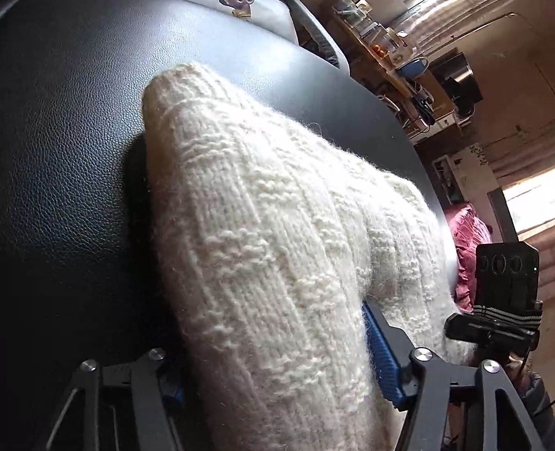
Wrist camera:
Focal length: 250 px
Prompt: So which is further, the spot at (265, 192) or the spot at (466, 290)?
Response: spot at (466, 290)

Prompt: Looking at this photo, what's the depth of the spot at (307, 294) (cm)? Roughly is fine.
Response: 8

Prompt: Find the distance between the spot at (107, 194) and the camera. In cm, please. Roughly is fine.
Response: 11

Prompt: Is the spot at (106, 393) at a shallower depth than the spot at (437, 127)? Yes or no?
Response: Yes

